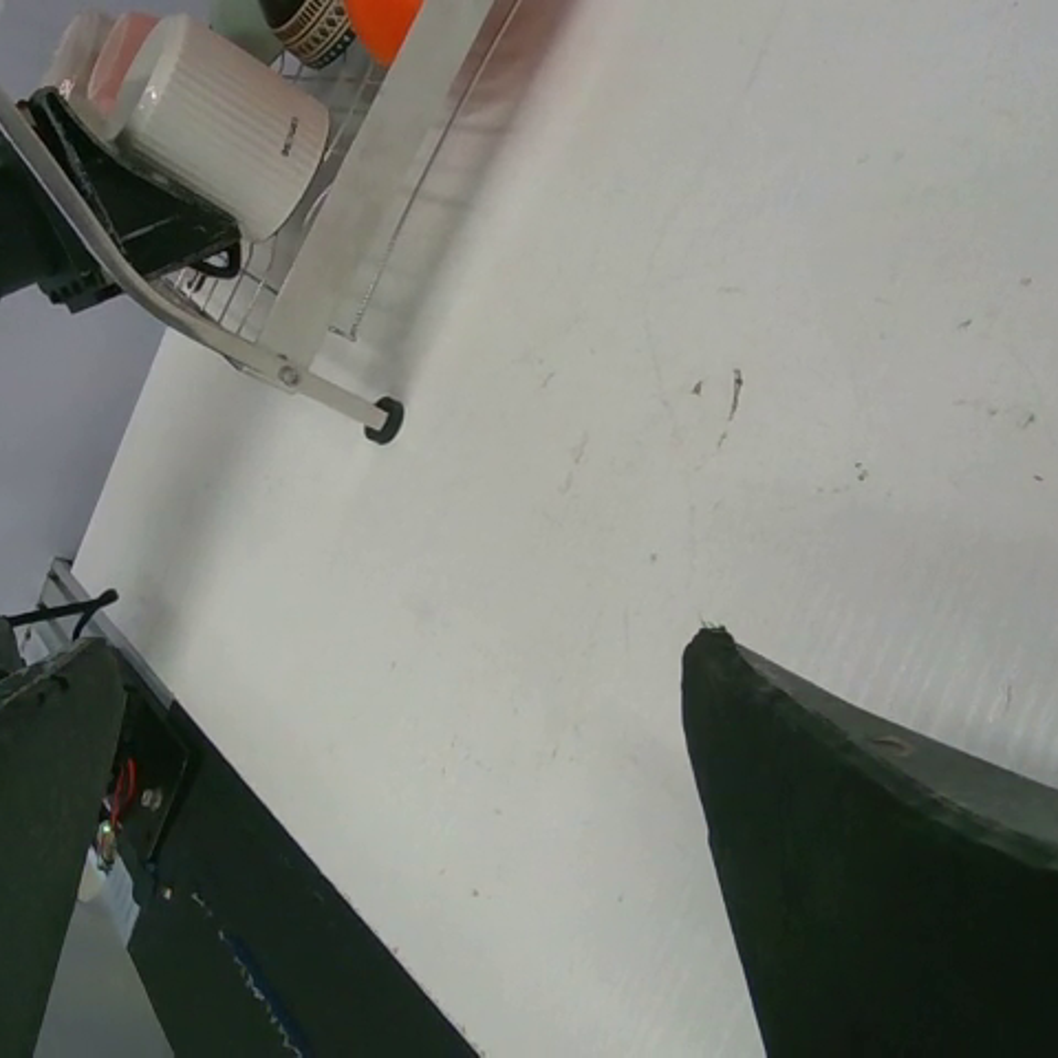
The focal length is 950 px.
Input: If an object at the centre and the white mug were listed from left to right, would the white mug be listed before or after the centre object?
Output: Before
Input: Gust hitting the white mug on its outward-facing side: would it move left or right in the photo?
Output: Right
